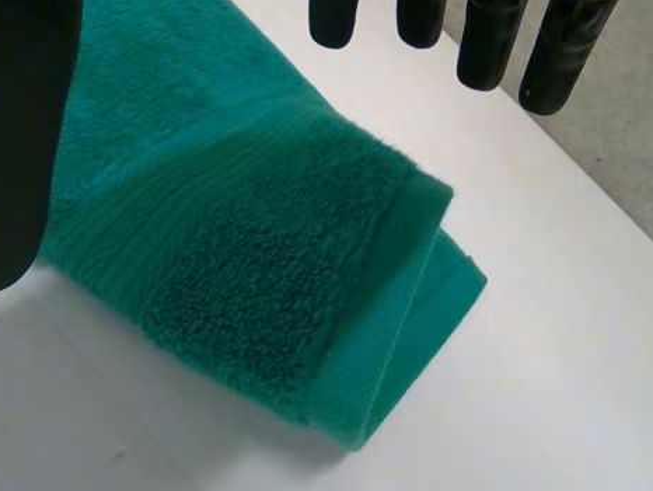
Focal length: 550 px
- For the surface at (272, 6) and the surface at (608, 233), which is farther from the camera?
(A) the surface at (272, 6) (B) the surface at (608, 233)
- B
- distance from camera to the surface at (643, 55)?
(A) 2365 mm (B) 1112 mm (C) 523 mm
- C
- please estimate depth for the surface at (628, 246)
(A) 1065 mm (B) 519 mm (C) 2186 mm
- B
- quick q: the surface at (646, 197) under 300 mm from the cam?
(A) Yes (B) No
- B
